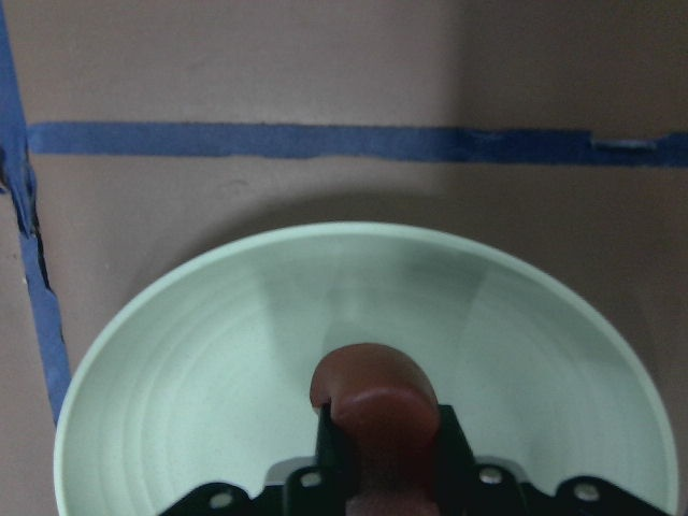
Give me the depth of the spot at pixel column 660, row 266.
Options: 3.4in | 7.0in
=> 7.0in
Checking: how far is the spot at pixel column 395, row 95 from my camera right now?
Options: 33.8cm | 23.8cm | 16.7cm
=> 16.7cm
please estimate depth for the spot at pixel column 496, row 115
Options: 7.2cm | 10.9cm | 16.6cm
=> 16.6cm
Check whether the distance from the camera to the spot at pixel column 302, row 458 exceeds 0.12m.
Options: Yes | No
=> Yes
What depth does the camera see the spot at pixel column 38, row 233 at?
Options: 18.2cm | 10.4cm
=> 18.2cm
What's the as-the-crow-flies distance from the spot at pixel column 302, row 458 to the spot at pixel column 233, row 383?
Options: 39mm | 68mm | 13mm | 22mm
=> 39mm
